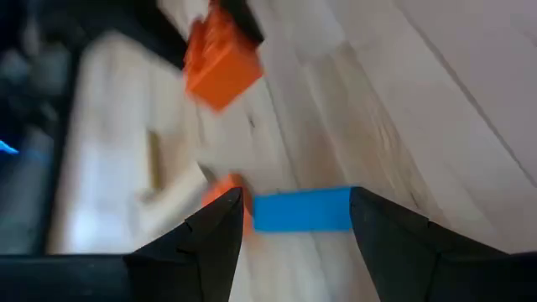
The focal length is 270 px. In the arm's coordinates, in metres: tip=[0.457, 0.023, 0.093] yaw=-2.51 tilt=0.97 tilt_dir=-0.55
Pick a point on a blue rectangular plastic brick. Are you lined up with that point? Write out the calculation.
Blue rectangular plastic brick: at (302, 210)
Spot straight below the gripper: (349, 238)
Gap right in the picture: about -0.023 m
Gap up in the picture: about 0.017 m
Picture right, in the arm's axes = (cos(yaw), sin(yaw)) = (cos(-2.51), sin(-2.51)) = (-0.807, -0.590)
Picture up, in the arm's axes = (-sin(yaw), cos(yaw)) = (0.590, -0.807)
Move = gap right * picture right + gap up * picture up = -0.023 * (-0.807, -0.590) + 0.017 * (0.590, -0.807) = (0.029, 0.000) m
Target = tip + move = (0.457, 0.023) + (0.029, 0.000) = (0.486, 0.023) m
Distance to move = sqrt(0.029^2 + 0.000^2) = 0.029 m
Lined up (within 0.02 m)? 0.029 >= 0.02, so no
